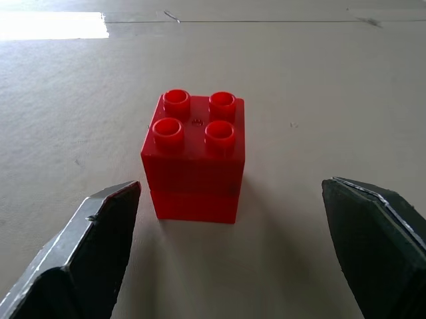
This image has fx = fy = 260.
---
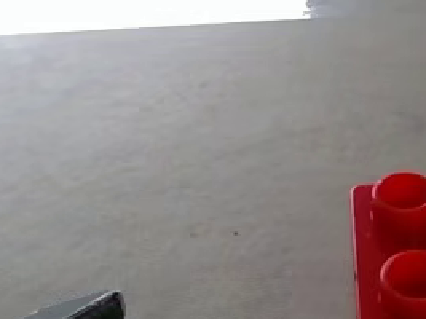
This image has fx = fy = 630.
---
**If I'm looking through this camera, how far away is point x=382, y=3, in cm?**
The depth is 22.6 cm.

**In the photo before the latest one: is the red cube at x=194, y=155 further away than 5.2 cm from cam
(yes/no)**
yes

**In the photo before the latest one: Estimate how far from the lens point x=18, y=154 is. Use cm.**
It's roughly 13.1 cm from the lens.

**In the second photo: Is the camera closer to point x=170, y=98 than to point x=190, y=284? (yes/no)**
no

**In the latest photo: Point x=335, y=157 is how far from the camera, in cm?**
About 16.2 cm from the camera.

